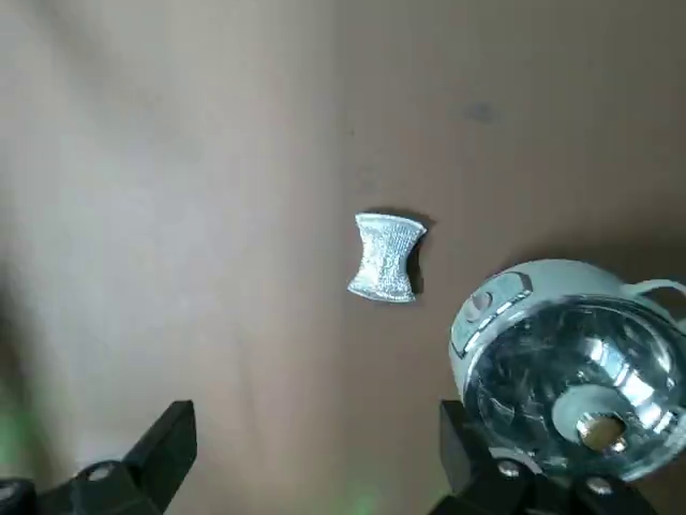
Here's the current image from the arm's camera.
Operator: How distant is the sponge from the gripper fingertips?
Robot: Something like 0.404 m.
